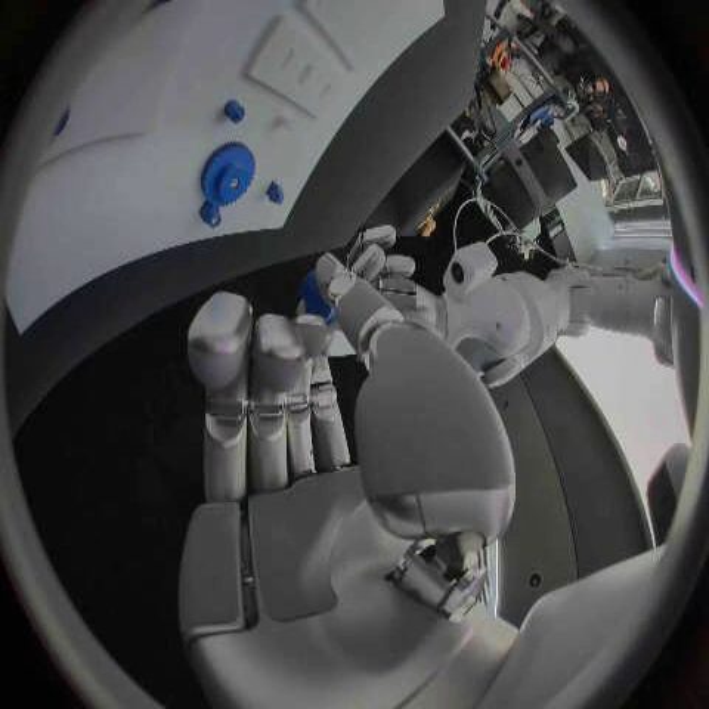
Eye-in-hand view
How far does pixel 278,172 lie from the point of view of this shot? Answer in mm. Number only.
209

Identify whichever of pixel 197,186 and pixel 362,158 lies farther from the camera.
pixel 362,158

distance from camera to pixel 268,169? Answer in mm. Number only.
192

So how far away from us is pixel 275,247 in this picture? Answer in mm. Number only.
362

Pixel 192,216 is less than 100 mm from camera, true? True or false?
false

